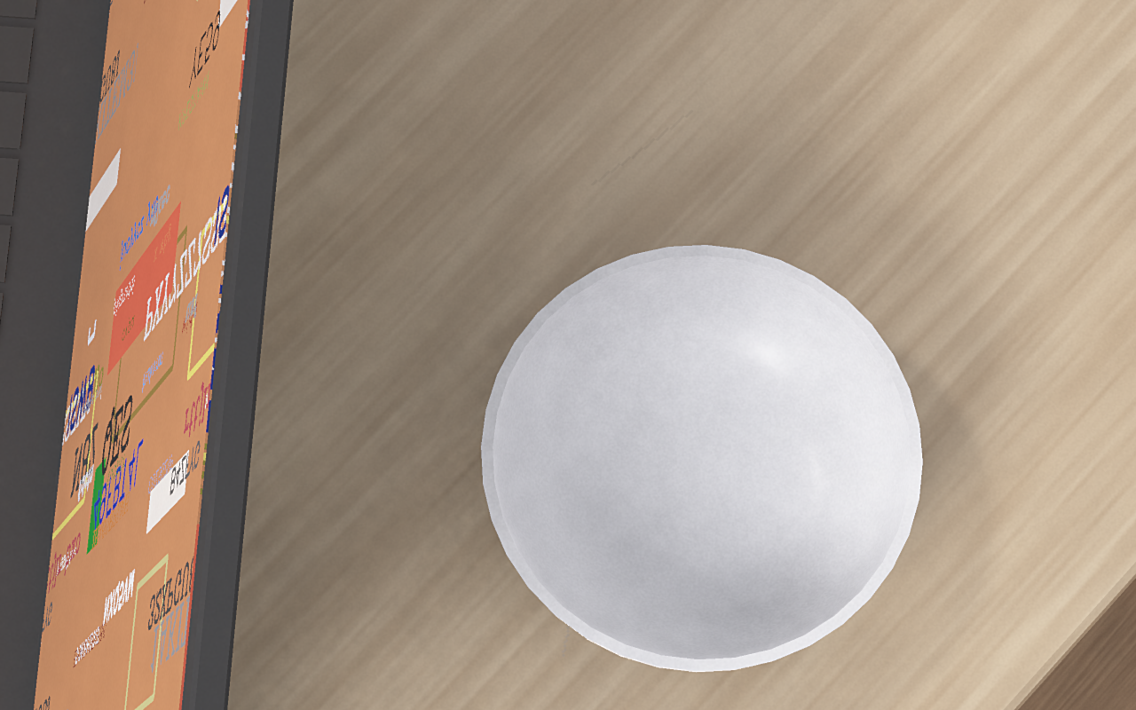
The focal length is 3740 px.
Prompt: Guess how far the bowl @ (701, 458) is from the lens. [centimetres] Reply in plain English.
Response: The estimated depth of the bowl @ (701, 458) from the camera is 99.9 cm.

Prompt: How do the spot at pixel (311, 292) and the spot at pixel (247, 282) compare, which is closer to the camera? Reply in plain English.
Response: In this photo, of the spot at pixel (311, 292) and the spot at pixel (247, 282), the one closer to the camera is the spot at pixel (247, 282).

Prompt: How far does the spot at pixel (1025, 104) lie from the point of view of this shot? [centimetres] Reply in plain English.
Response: The distance between the lens and the spot at pixel (1025, 104) is 103.4 cm.

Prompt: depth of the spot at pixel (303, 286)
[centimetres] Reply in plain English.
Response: The distance between the camera and the spot at pixel (303, 286) comes out to 101.5 cm.

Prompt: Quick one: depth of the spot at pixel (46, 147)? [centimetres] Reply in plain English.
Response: From the viewpoint of this photo, the spot at pixel (46, 147) is 101.1 cm away.

